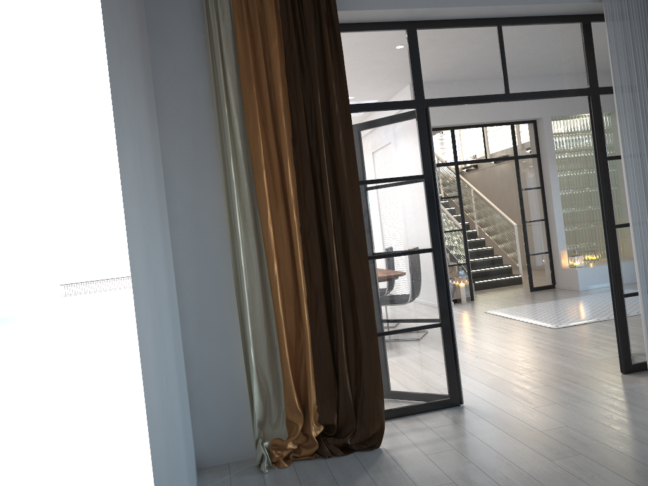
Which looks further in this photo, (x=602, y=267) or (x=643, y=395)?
(x=602, y=267)

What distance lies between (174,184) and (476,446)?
2.31 m

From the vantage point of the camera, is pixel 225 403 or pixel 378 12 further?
pixel 378 12

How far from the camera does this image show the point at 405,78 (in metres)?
3.90

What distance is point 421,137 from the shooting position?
3899 mm

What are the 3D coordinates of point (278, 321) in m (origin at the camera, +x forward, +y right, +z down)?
(3.30, -0.27, 0.55)

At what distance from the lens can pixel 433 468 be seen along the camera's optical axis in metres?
2.96

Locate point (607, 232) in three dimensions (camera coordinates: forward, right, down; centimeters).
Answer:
(418, 211, 3)

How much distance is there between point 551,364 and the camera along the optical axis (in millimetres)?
4651

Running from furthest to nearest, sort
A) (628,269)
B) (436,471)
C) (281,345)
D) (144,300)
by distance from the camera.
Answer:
(628,269) → (281,345) → (436,471) → (144,300)

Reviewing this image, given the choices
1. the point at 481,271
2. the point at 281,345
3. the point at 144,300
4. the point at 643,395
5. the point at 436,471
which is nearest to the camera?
the point at 144,300

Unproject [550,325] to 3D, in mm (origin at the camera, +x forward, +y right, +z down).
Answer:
(6102, 2461, 1058)

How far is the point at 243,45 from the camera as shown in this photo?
3399 millimetres

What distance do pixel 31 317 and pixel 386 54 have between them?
1484 centimetres

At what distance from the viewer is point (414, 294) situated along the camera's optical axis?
3.87 m

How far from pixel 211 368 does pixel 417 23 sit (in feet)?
8.84

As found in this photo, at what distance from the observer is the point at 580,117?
9.03 m

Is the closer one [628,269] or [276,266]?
[276,266]

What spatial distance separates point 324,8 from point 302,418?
2476 mm

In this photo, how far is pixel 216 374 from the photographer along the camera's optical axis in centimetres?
336

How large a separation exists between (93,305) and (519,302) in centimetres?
1220

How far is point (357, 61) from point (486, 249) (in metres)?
7.63

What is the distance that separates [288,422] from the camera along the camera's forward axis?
3.33 metres
